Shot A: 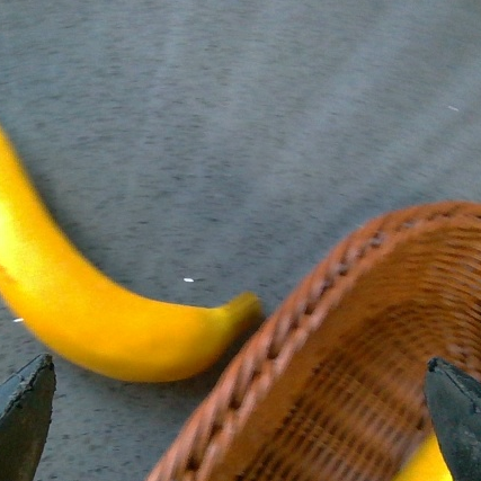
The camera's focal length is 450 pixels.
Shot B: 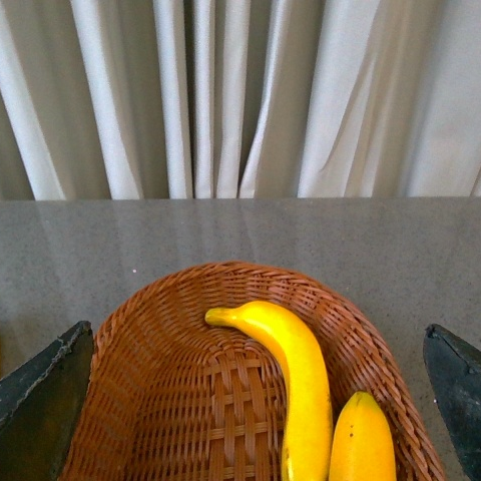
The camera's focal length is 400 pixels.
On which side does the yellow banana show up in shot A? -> left
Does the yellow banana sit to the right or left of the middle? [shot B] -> right
